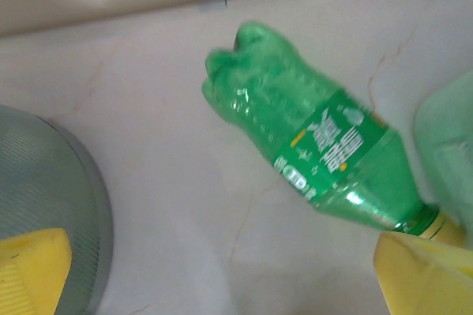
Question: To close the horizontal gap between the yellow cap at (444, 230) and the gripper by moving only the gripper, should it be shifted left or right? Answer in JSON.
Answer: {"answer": "right"}

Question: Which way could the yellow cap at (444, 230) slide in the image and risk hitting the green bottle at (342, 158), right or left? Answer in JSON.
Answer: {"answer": "left"}

